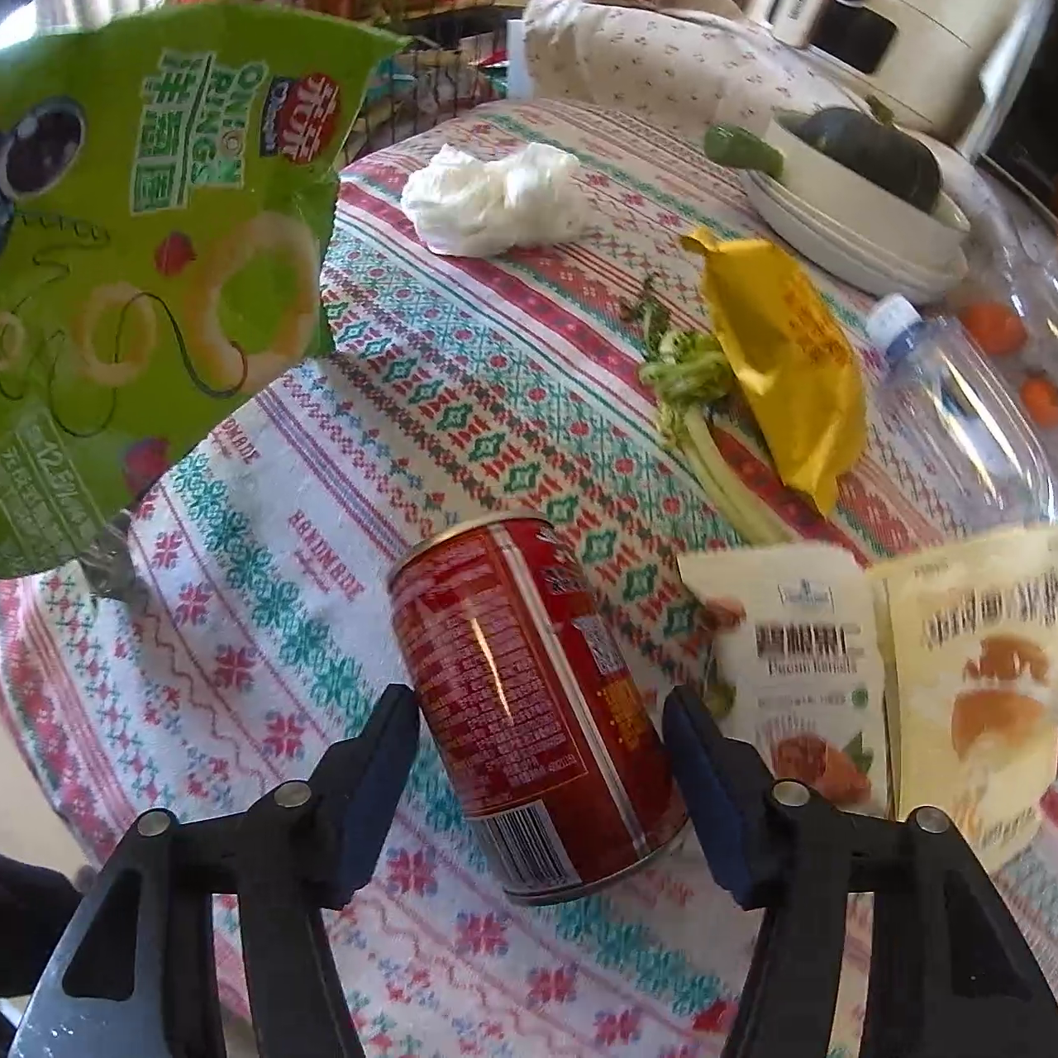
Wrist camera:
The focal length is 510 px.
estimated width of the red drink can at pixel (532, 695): 4.4 cm.
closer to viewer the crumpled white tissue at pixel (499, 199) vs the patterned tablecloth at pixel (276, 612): The patterned tablecloth.
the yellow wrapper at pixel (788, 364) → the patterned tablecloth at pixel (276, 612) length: 18.7 cm.
